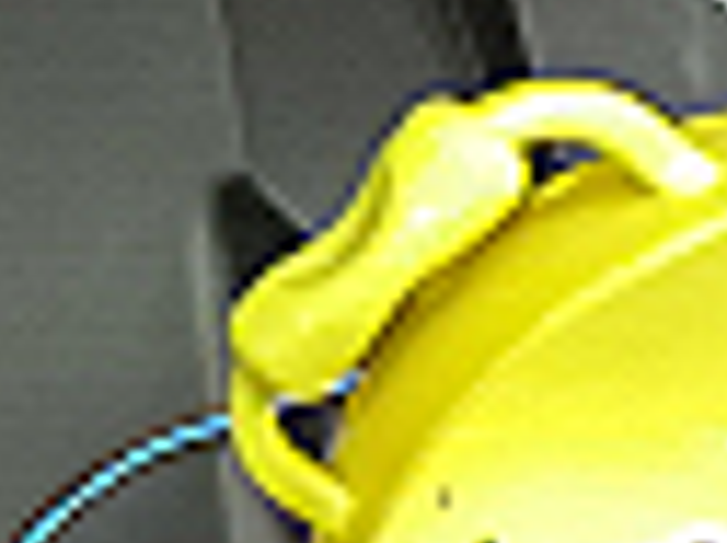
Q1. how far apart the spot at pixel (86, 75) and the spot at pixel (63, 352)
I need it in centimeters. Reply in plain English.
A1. Straight-line distance, the spot at pixel (86, 75) to the spot at pixel (63, 352): 12.9 cm.

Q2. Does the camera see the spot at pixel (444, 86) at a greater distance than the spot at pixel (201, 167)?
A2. yep

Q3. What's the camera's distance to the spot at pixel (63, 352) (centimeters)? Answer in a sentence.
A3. The distance between the lens and the spot at pixel (63, 352) is 43.0 cm.

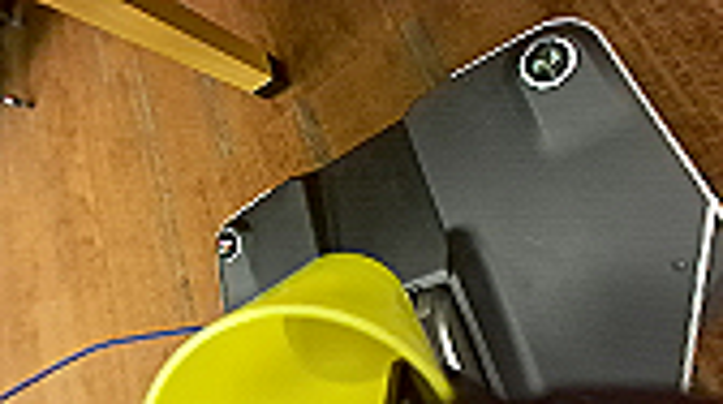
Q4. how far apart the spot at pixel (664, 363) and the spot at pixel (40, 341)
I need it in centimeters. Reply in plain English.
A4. Straight-line distance, the spot at pixel (664, 363) to the spot at pixel (40, 341): 219.9 cm.

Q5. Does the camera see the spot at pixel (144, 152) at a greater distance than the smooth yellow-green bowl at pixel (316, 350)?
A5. yep

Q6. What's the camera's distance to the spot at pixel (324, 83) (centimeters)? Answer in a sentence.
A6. The distance between the lens and the spot at pixel (324, 83) is 93.0 cm.

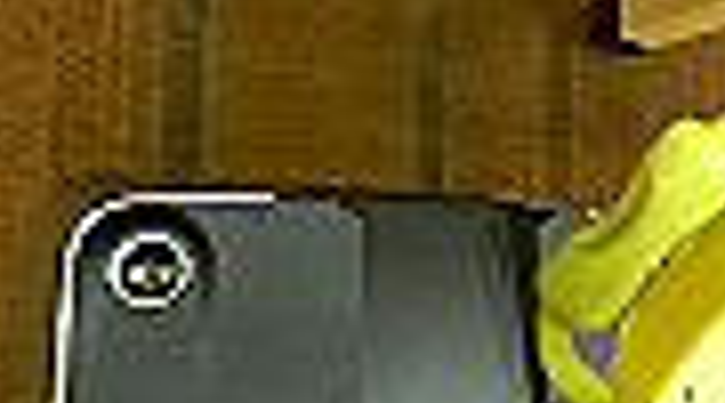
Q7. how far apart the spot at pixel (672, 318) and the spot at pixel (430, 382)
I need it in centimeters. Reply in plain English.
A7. Straight-line distance, the spot at pixel (672, 318) to the spot at pixel (430, 382): 56.4 cm.

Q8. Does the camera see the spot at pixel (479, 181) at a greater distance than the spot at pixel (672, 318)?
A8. yep

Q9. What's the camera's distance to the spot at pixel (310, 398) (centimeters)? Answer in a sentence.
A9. The distance between the lens and the spot at pixel (310, 398) is 60.5 cm.

